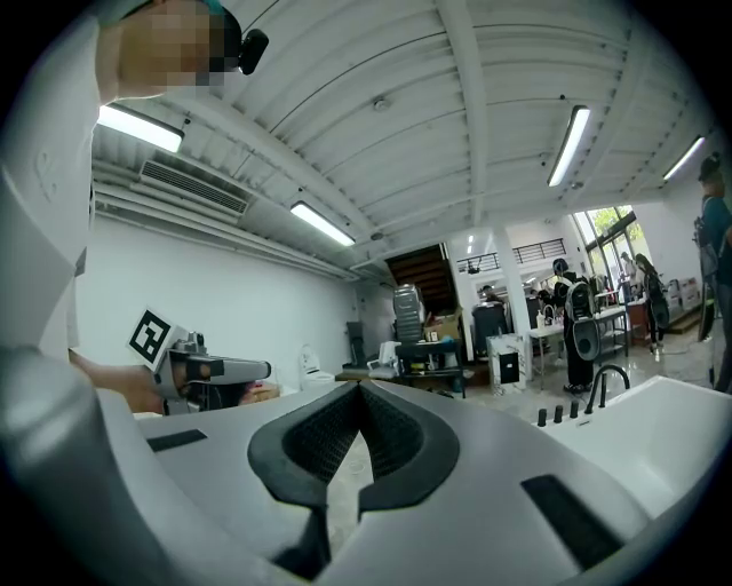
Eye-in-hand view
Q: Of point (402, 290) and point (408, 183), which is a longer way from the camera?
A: Point (402, 290)
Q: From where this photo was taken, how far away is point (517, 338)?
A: Roughly 6.2 ft
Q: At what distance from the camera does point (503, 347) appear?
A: Roughly 6.5 ft
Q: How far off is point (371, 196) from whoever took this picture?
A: Roughly 7.3 ft
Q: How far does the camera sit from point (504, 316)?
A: Roughly 8.5 ft
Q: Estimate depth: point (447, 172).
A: Roughly 6.1 ft
